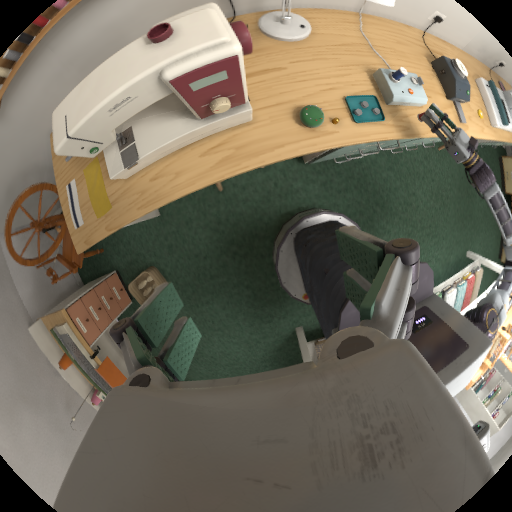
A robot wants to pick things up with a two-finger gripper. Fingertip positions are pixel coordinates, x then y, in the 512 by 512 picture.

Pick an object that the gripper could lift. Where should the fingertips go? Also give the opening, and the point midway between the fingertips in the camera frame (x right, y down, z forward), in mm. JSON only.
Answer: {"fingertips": [[297, 108], [324, 127]], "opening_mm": 85, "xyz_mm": [144, -362, 408]}

